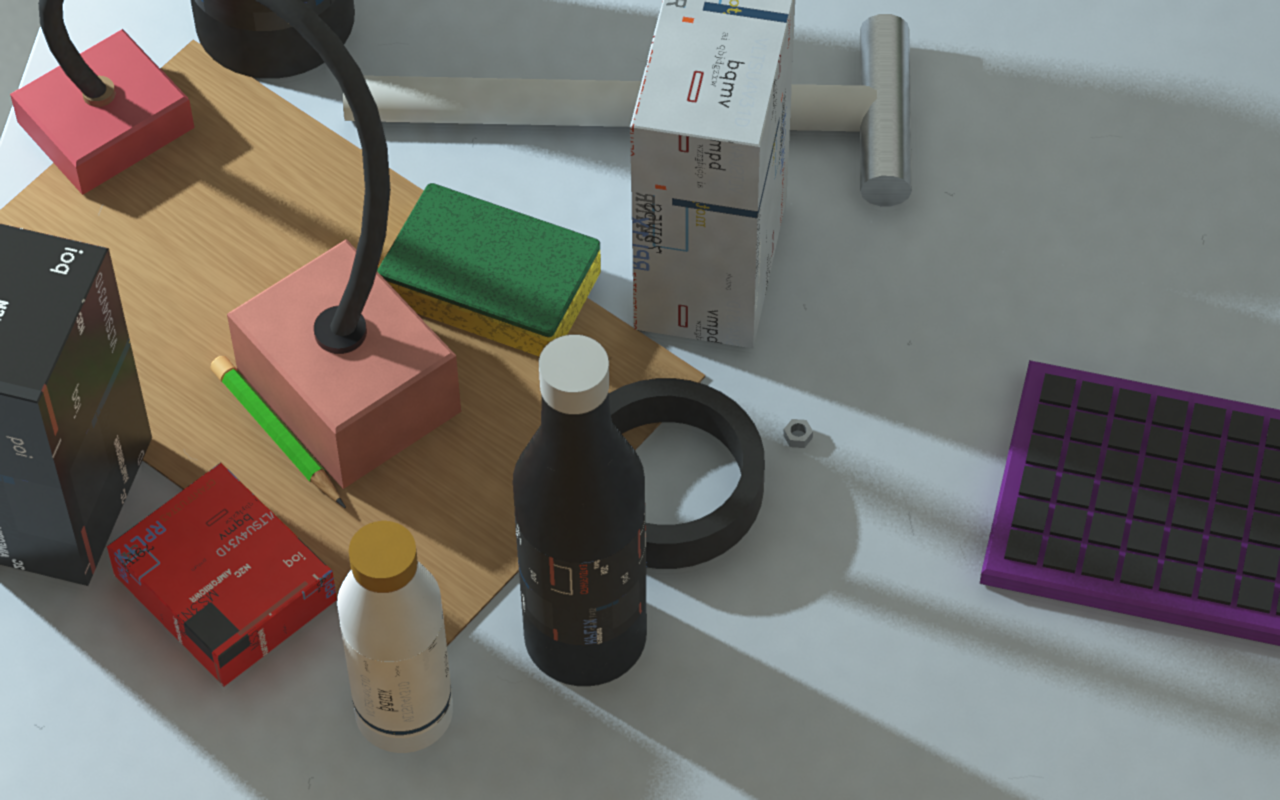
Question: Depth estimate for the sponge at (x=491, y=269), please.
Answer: 1.8 metres

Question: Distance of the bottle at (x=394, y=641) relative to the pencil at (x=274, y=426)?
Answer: 0.2 metres

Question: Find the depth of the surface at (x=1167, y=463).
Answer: 1.7 metres

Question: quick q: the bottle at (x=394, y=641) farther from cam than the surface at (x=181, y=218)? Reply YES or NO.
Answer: NO

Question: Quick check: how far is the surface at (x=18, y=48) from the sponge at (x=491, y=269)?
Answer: 1.4 metres

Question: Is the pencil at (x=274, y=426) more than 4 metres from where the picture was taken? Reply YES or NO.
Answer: NO

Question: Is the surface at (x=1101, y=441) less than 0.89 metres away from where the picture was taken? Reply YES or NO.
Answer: NO

